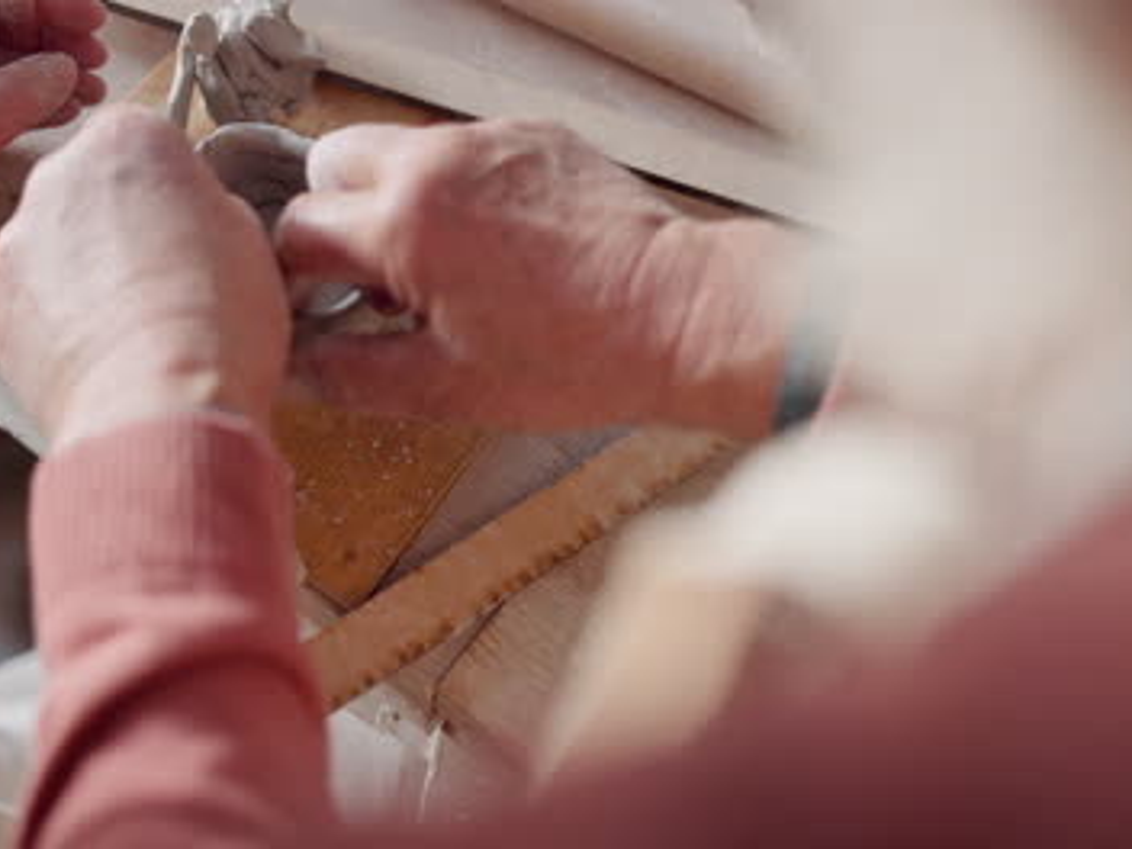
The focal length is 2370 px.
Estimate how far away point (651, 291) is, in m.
0.842
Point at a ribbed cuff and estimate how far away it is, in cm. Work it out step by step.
Location: (162, 512)
Opposite edges: (33, 529), (287, 496)
Apparent size = sqrt((287 - 33)^2 + (529 - 496)^2) = 256 px
True size ≈ 7.8 cm
Depth = focal length * true size / apparent size = 2370 * 7.8 / 256 = 72.2 cm
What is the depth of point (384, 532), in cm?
97.1
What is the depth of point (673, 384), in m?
0.846
